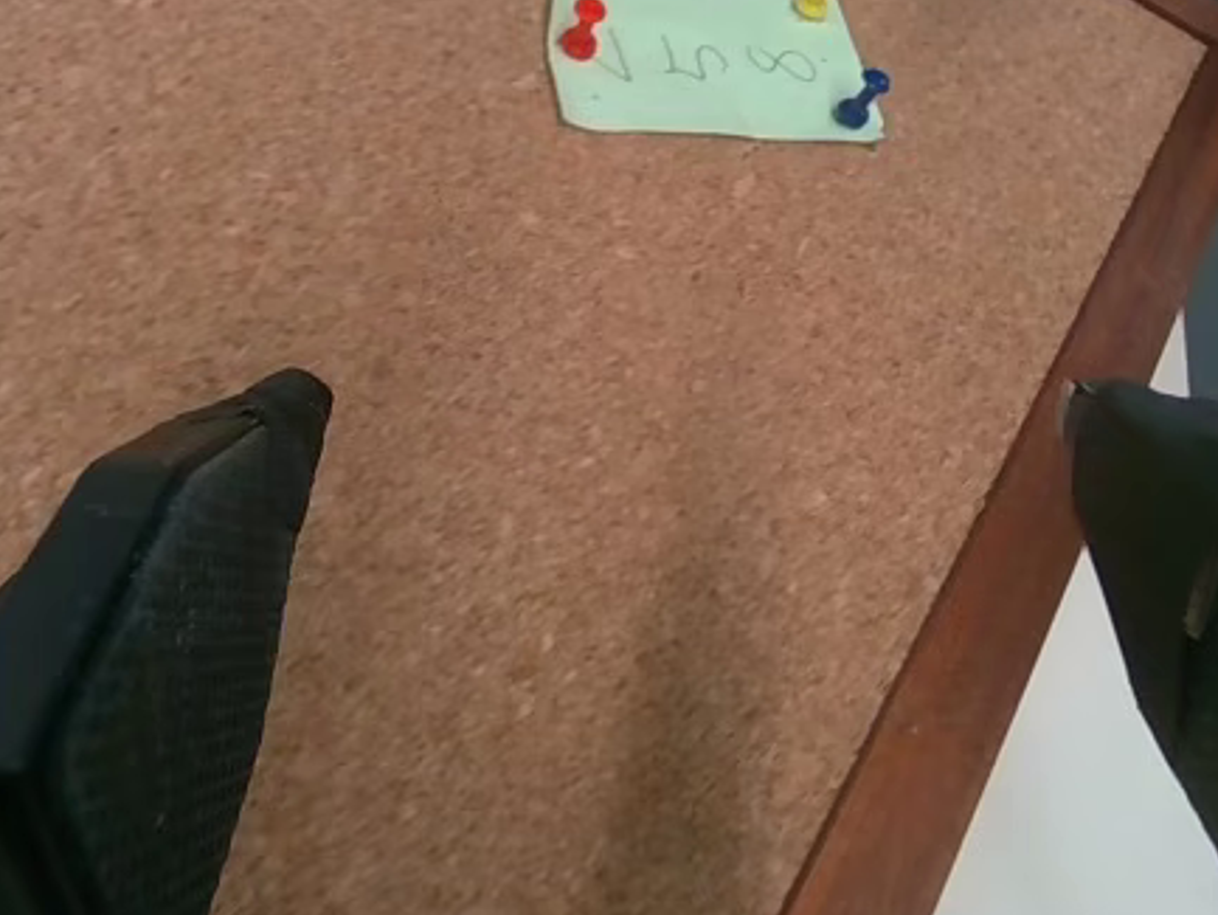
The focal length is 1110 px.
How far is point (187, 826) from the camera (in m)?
0.072
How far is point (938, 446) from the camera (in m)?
0.198
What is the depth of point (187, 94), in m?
0.203
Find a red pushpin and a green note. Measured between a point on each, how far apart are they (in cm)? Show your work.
Red pushpin: at (580, 40), depth ~ 23.2 cm
Green note: at (699, 54), depth ~ 24.2 cm
Difference in the image plane ~ 2.6 cm
Depth difference = 24.2 - 23.2 = 1.0 cm
Total distance = sqrt(difference in the image plane**2 + depth difference**2) = sqrt(2.6**2 + 1.0**2) = 2.8 cm
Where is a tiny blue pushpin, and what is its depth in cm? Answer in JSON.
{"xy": [856, 111], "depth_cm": 23.6}
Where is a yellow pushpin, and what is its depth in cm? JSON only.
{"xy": [811, 4], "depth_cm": 25.5}
